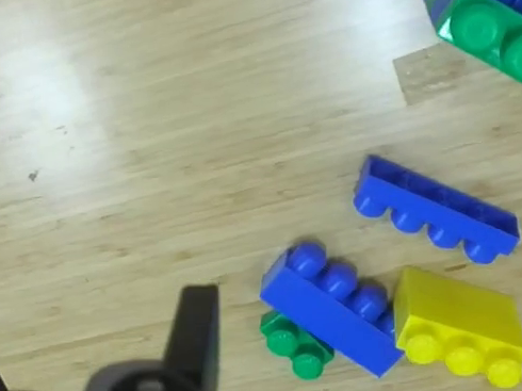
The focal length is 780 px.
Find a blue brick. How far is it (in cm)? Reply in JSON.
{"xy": [472, 224], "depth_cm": 59.2}
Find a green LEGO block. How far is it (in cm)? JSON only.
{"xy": [292, 344], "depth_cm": 64.9}
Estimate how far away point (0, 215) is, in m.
0.664
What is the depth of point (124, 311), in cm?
69.3
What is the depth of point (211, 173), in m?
0.626
